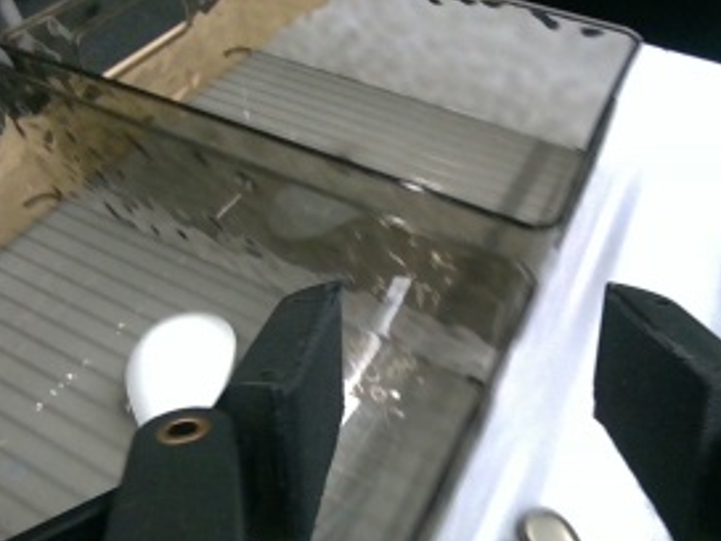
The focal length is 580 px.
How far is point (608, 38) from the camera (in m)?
0.28
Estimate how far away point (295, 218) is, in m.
0.23
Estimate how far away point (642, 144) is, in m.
0.34
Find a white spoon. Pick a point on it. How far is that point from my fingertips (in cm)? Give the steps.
Where the fingertips would meet: pixel (470, 329), depth: about 11.4 cm
White spoon: pixel (181, 361), depth: about 22.8 cm
Ahead = object depth - fingertip depth = 22.8 - 11.4 = 11.4 cm
Right of the fingertips: about -10.5 cm
Down from the fingertips: about 2.0 cm
Straight-line distance = sqrt(ahead^2 + right^2 + down^2) = sqrt(11.4^2 + (-10.5)^2 + 2.0^2) = 15.6 cm
